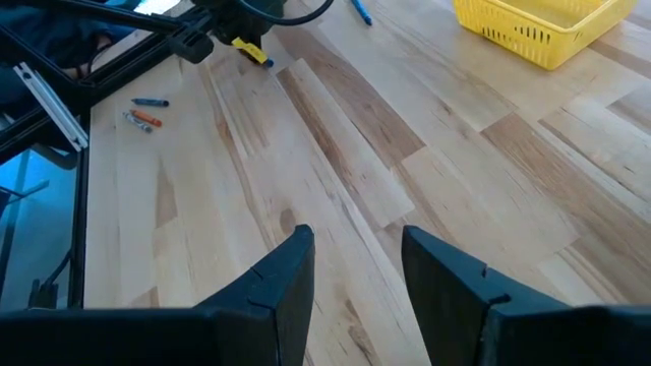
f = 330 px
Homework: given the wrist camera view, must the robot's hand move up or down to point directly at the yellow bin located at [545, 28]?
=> Should be up.
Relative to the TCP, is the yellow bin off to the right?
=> Yes.
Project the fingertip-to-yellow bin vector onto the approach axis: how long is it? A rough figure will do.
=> Estimated 205 millimetres.
